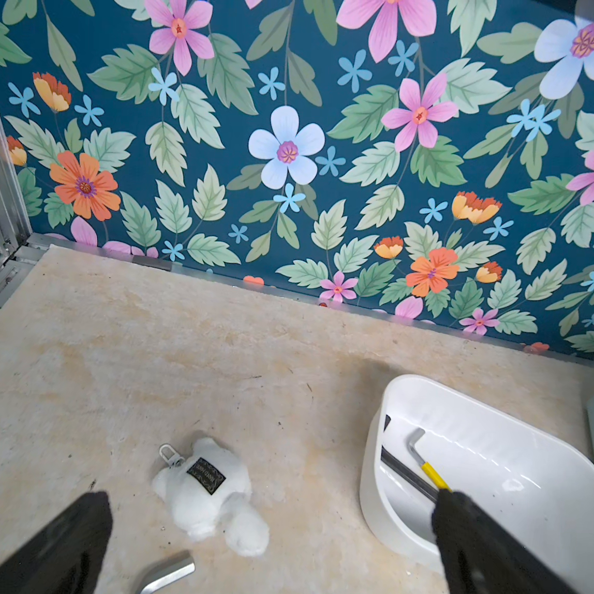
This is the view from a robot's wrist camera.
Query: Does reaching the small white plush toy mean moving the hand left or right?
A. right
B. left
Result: B.
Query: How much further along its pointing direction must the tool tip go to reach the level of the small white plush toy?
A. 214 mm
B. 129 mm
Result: B.
